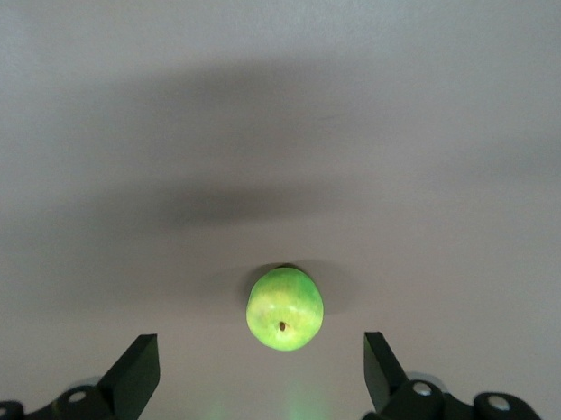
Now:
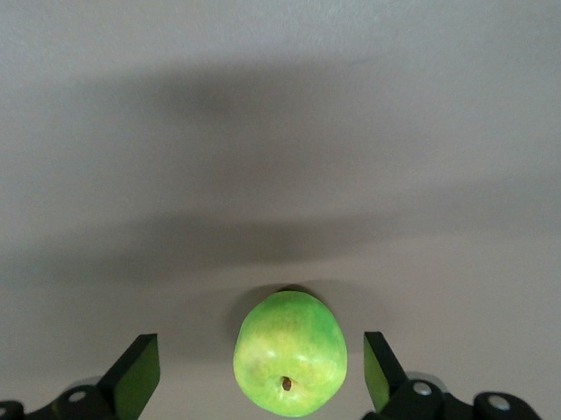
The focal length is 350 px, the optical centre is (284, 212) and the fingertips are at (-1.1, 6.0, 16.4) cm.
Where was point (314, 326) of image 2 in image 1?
[300, 288]
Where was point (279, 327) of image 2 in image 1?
[277, 288]
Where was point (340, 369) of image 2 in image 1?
[317, 317]
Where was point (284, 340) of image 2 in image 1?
[280, 297]
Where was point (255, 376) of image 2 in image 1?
[261, 321]
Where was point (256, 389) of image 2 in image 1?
[262, 330]
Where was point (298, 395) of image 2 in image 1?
[290, 334]
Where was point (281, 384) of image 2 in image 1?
[279, 327]
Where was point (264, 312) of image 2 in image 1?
[267, 280]
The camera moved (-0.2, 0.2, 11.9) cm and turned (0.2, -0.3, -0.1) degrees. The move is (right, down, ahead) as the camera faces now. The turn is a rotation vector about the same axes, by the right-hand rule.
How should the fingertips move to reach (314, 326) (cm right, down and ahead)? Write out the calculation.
Match in image 1: (300, 288)
Lens distortion: small
Without the rotation = (300, 288) rotated by (-0.2, 0.3, 0.1) degrees = (302, 289)
Parallax in y = 289 − 326 = -37 px
Pixels from centre = 289 − 212 = 77 px
Depth = (focal length × move down − pixels from centre × move ahead) ÷ parallax = (350 × 0.2 − 77 × 11.9) ÷ (-37) = (70 − 916.3) ÷ (-37) = -846.3 ÷ (-37) = 22.9 cm
Right of the camera = (x − centre x) × depth ÷ focal length = (314 − 284) × 22.9 ÷ 350 = 2.0 cm
Down from the camera = (y − centre y) × depth ÷ focal length = (326 − 212) × 22.9 ÷ 350 = 7.5 cm
From the fingertips = (right, down, depth) − fingertips = (2.0, 7.5, 22.9) − (-1.1, 6.0, 16.4) = (3.1, 1.5, 6.5) cm
Would closing now pinch that exact spot? no
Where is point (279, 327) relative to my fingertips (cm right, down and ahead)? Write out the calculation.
Match in image 1: (277, 288)
Lens distortion: small
Without the rotation = (277, 288) rotated by (-0.2, 0.3, 0.1) degrees = (279, 289)
Parallax in y = 289 − 327 = -38 px
Pixels from centre = 289 − 212 = 77 px
Depth = (focal length × move down − pixels from centre × move ahead) ÷ parallax = (350 × 0.2 − 77 × 11.9) ÷ (-38) = (70 − 916.3) ÷ (-38) = -846.3 ÷ (-38) = 22.3 cm
Right of the camera = (x − centre x) × depth ÷ focal length = (279 − 284) × 22.3 ÷ 350 = -0.3 cm
Down from the camera = (y − centre y) × depth ÷ focal length = (327 − 212) × 22.3 ÷ 350 = 7.3 cm
From the fingertips = (right, down, depth) − fingertips = (-0.3, 7.3, 22.3) − (-1.1, 6.0, 16.4) = (0.8, 1.3, 5.9) cm
Would closing now pinch that exact spot? no
